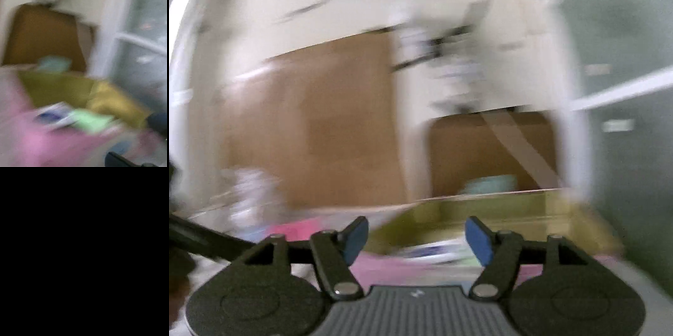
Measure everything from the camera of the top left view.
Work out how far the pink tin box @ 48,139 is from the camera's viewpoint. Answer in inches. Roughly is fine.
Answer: 8 inches
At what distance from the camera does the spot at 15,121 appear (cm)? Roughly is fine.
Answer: 28 centimeters
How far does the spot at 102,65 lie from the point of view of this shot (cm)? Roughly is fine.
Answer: 69 centimeters
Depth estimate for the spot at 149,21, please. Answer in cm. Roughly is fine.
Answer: 57 centimeters
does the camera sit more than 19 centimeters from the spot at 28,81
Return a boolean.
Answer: True
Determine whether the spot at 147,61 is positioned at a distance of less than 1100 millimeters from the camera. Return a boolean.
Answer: True
